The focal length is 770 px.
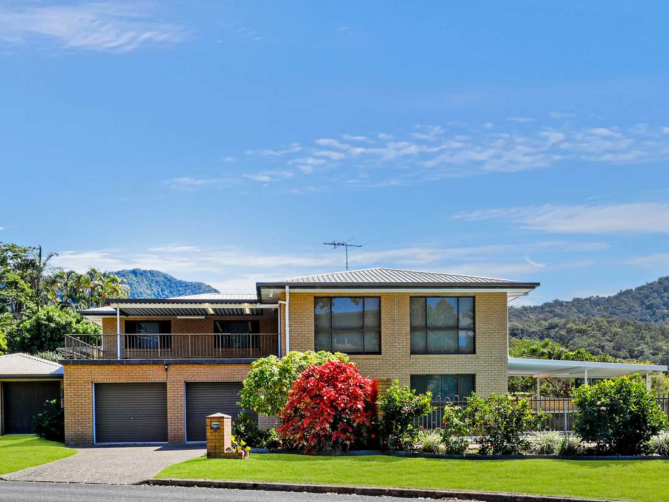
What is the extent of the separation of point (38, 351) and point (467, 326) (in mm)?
31589

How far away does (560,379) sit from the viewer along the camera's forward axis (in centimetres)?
4632

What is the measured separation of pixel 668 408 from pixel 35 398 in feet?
79.8

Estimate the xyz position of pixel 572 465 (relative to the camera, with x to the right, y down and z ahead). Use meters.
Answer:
(5.63, 5.08, 18.38)

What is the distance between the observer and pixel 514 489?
1569cm

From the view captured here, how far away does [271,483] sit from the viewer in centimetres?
1641

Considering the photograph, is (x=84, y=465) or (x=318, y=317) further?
(x=318, y=317)

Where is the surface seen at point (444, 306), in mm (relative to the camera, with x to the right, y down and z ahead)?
(3900, 1956, 27487)

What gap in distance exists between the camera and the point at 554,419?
26.9 metres

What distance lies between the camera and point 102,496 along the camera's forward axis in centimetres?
1525

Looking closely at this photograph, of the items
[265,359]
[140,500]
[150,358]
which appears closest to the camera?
[140,500]

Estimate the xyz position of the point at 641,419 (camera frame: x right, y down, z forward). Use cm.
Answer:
(777, 425, 1970)

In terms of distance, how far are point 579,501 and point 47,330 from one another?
40.7 meters

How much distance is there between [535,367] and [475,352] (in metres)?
6.19

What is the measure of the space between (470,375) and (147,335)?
41.9 feet

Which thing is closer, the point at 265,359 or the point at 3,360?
the point at 265,359

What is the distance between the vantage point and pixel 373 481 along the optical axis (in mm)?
16551

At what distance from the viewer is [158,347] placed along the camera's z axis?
101 feet

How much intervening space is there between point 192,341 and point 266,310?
3.46 meters

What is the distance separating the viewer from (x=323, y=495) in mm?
15541

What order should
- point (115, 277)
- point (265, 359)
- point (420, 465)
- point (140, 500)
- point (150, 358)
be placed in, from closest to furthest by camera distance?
point (140, 500)
point (420, 465)
point (265, 359)
point (150, 358)
point (115, 277)

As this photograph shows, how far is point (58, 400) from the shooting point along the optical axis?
100 feet
